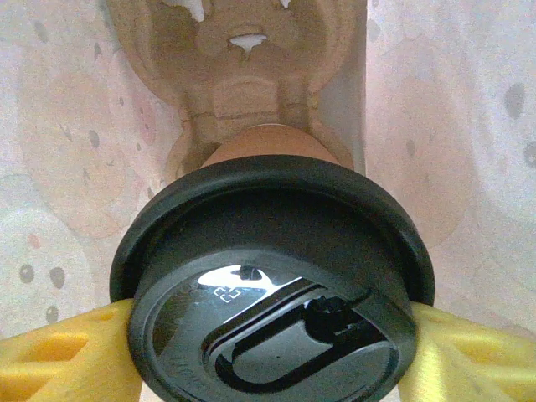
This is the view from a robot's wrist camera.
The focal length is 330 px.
[request] If both were the same real size, which would look bigger in the photo: the black lid at (272,293) or the pulp carrier at (243,75)?
A) the black lid
B) the pulp carrier
[reply] A
[request] With one ping from a sonar on the camera, would it pick up the echo off the black lid at (272,293) before the one off the pulp carrier at (243,75)?
A) no
B) yes
[reply] B
